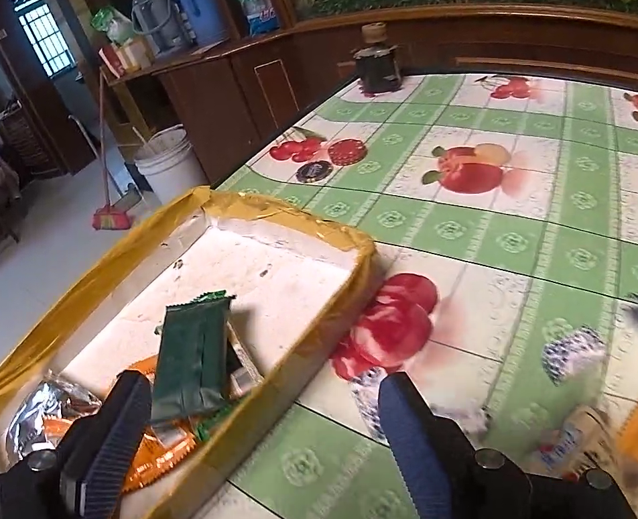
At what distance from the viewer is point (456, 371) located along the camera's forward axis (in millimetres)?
211

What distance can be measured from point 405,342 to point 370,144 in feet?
0.831

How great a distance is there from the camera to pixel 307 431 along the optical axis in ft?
0.677

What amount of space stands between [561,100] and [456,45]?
0.768 meters

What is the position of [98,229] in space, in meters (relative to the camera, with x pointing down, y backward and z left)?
(-0.182, -2.163, 1.276)

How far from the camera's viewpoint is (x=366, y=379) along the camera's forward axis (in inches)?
8.76

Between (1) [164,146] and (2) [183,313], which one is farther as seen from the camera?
(1) [164,146]

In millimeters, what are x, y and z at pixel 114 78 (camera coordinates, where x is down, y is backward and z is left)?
(-886, -1676, 953)

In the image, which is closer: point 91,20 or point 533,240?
point 533,240

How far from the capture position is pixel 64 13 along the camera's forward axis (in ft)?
5.163

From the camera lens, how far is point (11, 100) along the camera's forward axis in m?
3.124

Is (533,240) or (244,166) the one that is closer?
(533,240)

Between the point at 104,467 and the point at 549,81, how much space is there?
1.890 feet

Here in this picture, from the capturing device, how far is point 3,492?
53mm

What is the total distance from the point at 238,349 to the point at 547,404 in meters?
0.175

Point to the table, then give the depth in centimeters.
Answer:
[519,237], 27.0 centimeters

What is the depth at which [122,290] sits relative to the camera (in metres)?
0.312

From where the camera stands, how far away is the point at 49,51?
11.610ft
